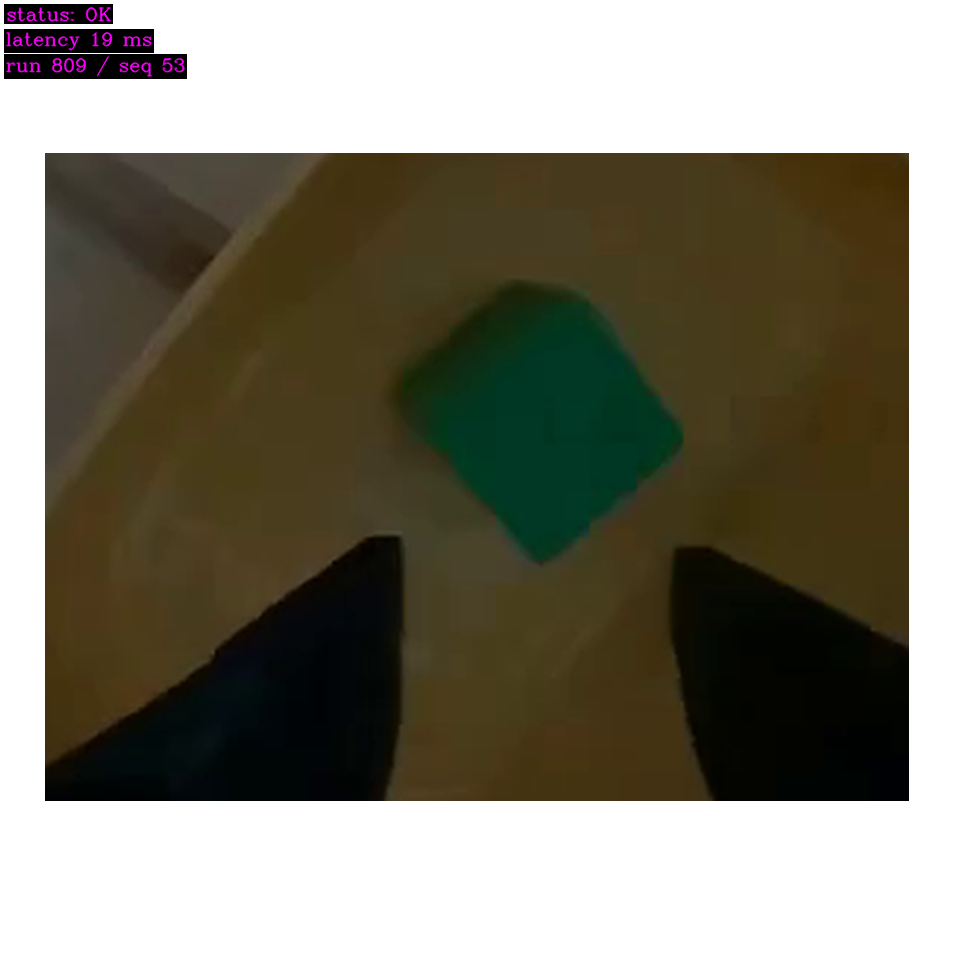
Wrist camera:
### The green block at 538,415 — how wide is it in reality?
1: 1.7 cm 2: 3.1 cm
2

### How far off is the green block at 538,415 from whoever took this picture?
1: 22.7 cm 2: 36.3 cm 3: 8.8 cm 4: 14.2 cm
4

